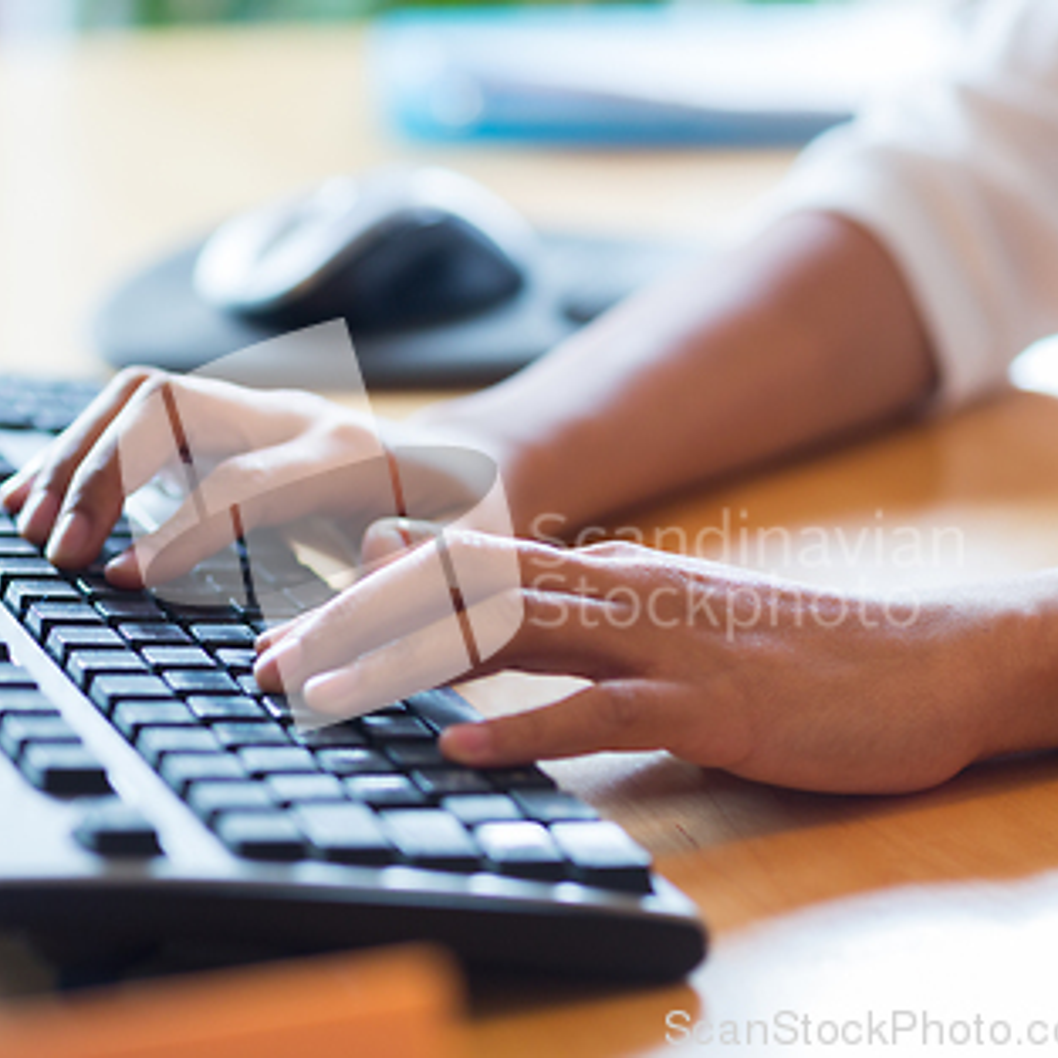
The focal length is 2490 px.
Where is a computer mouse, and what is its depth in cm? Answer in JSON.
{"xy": [370, 251], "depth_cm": 73.8}
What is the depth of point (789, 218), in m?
0.698
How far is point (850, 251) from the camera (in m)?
0.685
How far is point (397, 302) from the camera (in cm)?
75.5
